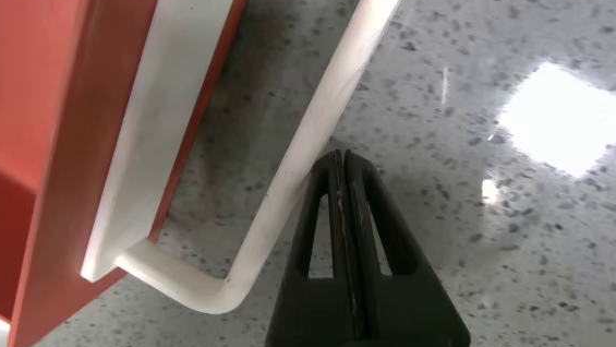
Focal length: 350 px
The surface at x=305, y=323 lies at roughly 6.6 centimeters from the camera.
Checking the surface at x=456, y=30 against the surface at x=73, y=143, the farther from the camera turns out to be the surface at x=456, y=30.
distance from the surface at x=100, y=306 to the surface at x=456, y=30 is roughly 22.2 centimeters
